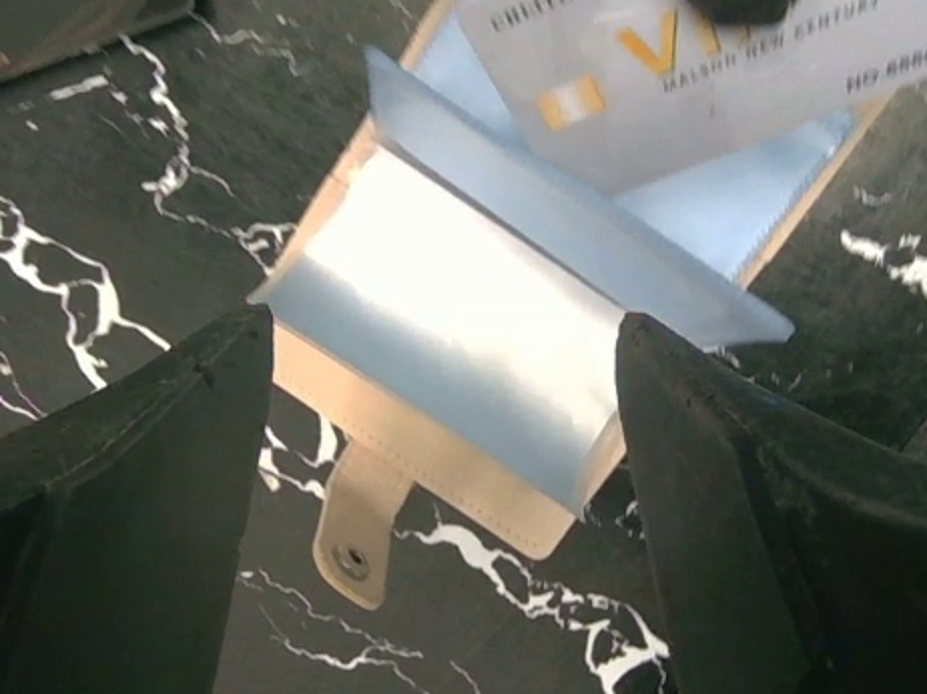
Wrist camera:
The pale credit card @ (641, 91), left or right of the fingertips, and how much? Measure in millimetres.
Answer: Right by 36 mm.
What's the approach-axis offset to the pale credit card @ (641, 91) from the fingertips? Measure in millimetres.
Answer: 34 mm.
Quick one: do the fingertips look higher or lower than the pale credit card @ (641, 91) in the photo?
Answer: Lower.
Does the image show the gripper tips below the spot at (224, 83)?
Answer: Yes.
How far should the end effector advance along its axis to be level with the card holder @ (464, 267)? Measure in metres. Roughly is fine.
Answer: 0.05 m.
